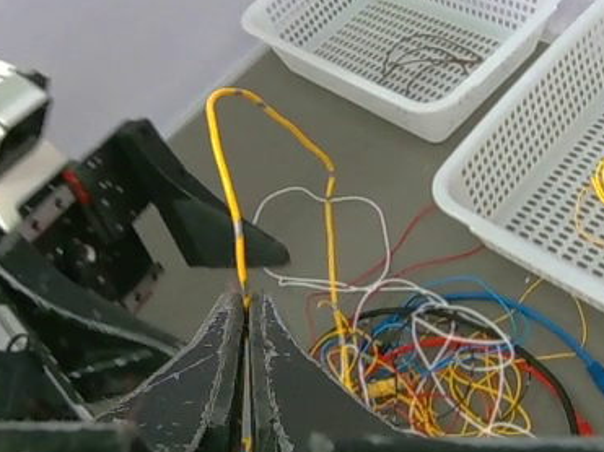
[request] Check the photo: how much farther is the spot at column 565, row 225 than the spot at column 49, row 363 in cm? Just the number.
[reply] 34.8
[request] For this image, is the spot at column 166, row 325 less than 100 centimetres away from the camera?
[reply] yes
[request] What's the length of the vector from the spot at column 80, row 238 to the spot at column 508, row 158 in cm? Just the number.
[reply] 47.0
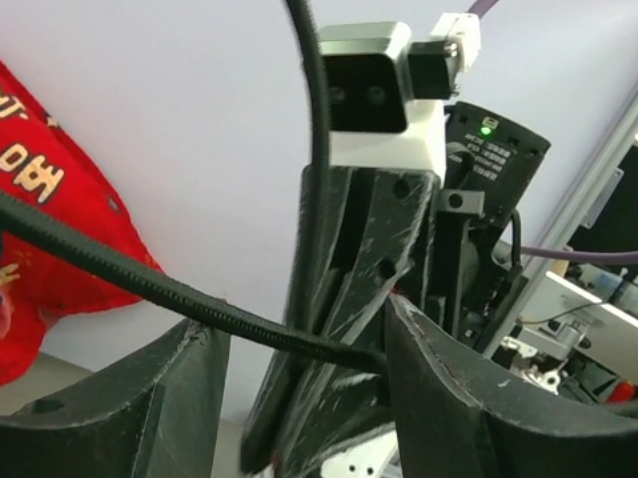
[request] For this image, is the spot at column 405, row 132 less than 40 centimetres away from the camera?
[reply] yes
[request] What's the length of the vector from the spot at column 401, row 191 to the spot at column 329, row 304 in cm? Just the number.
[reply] 5.1
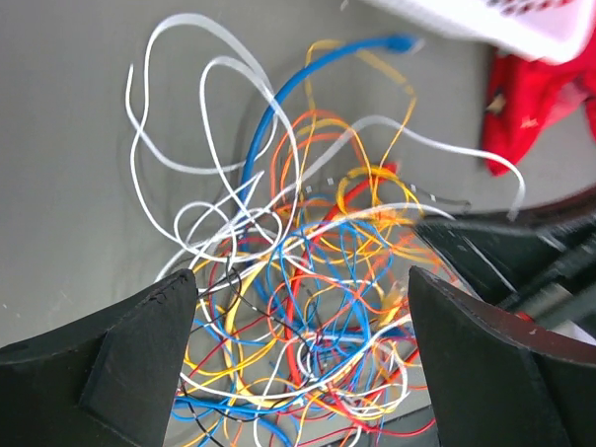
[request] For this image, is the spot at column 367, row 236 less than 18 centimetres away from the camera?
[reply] no
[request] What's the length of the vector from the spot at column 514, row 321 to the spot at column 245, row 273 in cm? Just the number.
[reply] 21.9
